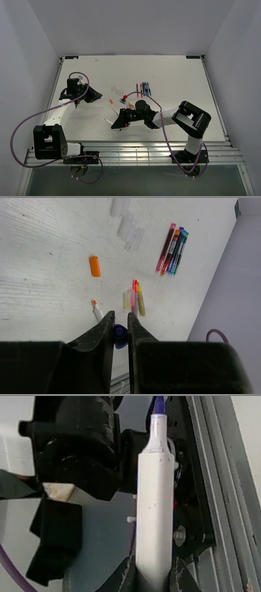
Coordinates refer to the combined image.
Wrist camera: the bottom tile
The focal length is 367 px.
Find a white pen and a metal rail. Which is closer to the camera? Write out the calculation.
White pen: pixel (155, 528), depth ~ 12.8 cm
Metal rail: pixel (221, 482), depth ~ 32.9 cm
Comparison: 12.8 < 32.9
Closer: white pen
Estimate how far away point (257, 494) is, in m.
0.27
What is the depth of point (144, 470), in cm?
13.5
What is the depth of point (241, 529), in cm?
29.6
